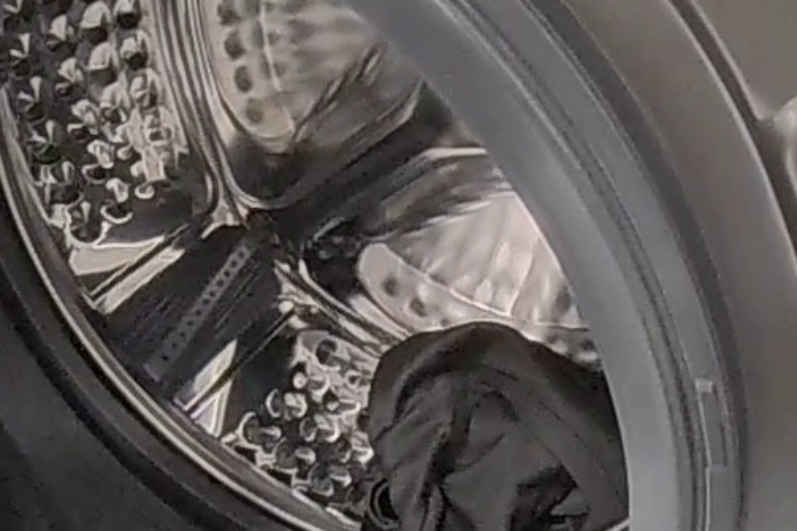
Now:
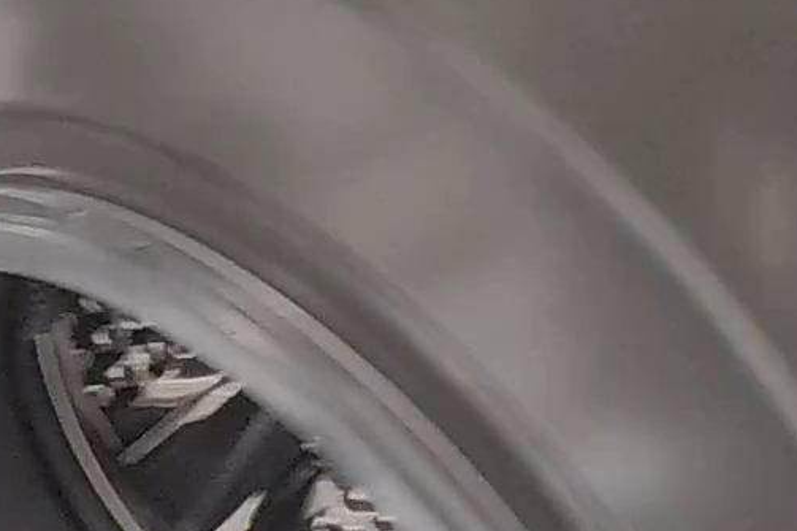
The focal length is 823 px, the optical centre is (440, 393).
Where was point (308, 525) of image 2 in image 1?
[286, 381]
